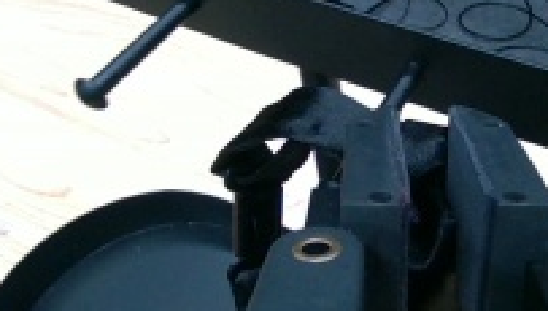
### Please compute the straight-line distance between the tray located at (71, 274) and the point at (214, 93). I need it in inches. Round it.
Roughly 6 in in a straight line.

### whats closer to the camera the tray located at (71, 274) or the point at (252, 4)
the point at (252, 4)

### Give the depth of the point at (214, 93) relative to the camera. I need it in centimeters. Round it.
About 42 cm.

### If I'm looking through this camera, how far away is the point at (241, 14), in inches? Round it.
Its depth is about 6 in.

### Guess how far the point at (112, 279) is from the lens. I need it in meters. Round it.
Looks like 0.33 m.

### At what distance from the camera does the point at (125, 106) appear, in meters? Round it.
Its depth is about 0.43 m.

